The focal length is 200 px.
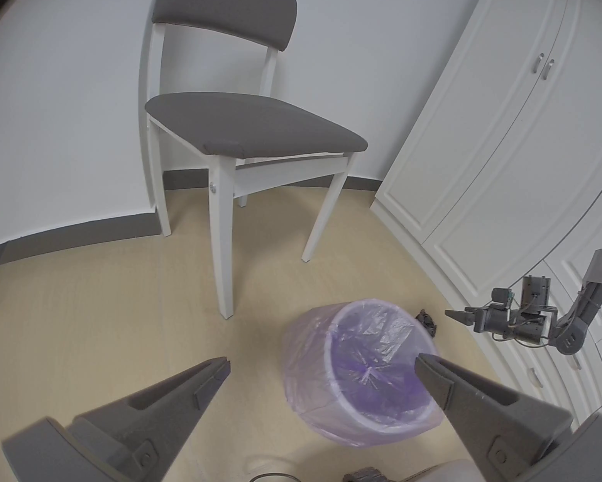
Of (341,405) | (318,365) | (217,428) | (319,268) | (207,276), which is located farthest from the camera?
(319,268)

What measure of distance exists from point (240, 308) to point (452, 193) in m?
0.912

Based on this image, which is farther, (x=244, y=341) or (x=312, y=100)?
(x=312, y=100)

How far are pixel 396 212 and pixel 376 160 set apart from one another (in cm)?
41.0

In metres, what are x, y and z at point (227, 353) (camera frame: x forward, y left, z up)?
(0.416, 0.179, -0.263)

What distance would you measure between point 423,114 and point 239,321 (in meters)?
1.131

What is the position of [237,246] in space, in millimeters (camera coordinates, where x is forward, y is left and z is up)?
(671, 216, -16)

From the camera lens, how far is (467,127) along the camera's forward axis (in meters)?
0.595

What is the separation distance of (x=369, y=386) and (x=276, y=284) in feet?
1.264

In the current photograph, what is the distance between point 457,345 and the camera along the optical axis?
0.588m

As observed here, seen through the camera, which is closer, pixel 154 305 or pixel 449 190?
pixel 154 305

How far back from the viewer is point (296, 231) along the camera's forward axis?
81.2cm

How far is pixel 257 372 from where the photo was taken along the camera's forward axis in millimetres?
403

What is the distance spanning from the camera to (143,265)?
20.09 inches

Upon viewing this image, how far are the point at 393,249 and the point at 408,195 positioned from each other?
281 millimetres

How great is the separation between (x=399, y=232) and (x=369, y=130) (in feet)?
1.899

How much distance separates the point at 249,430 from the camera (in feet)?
0.996

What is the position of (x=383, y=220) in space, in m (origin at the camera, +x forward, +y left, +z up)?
(1.073, -0.462, 0.120)

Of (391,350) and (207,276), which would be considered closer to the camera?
(391,350)

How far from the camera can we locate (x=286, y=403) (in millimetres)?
364

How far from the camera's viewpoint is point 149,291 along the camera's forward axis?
0.462 m

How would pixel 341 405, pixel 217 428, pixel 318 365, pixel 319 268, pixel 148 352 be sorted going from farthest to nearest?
pixel 319 268, pixel 148 352, pixel 217 428, pixel 318 365, pixel 341 405

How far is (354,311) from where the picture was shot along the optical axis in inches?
12.75
